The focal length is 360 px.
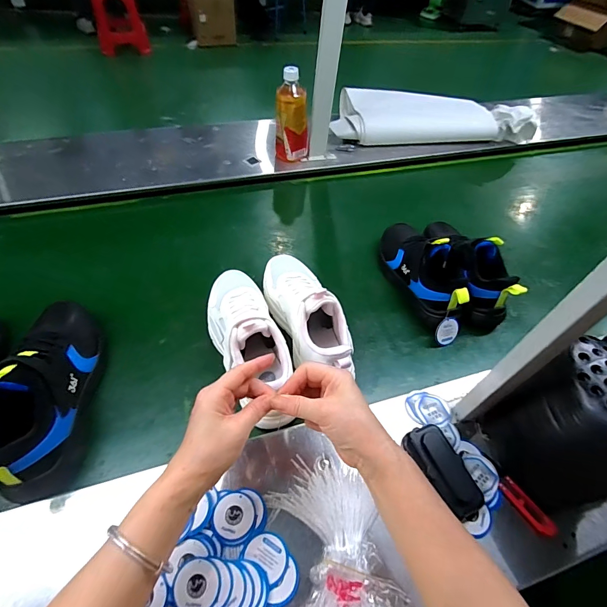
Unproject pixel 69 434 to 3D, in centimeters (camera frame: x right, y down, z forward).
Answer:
(-28.6, 16.1, 43.8)

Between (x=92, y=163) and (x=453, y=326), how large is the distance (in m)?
0.807

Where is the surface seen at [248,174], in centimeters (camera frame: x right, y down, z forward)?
(-13.0, -30.1, 83.9)

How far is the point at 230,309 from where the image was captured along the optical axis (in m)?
0.527

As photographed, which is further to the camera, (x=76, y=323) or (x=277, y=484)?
(x=76, y=323)

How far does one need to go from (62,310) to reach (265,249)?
14.00 inches

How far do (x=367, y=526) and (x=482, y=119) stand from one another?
38.57 inches

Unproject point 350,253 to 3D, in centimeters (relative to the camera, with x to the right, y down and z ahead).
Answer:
(9.6, -10.2, 72.7)

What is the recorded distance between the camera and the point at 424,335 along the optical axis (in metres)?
0.619

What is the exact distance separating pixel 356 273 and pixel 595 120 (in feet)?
3.460

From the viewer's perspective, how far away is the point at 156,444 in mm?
480

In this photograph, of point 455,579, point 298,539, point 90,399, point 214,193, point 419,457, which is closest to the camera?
point 455,579

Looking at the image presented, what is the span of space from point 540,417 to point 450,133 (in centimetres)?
79.0

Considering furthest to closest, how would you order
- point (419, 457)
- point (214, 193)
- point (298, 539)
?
1. point (214, 193)
2. point (419, 457)
3. point (298, 539)

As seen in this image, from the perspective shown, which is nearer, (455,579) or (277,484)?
(455,579)

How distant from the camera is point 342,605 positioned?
34.9cm

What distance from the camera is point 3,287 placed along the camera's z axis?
0.595 meters

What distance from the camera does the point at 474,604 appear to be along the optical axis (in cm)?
26.5

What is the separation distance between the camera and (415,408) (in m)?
0.505

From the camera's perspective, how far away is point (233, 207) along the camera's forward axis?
2.501ft

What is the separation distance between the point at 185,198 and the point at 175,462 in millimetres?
596

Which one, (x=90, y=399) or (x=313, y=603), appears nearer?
(x=313, y=603)

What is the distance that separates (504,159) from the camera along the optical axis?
3.308ft
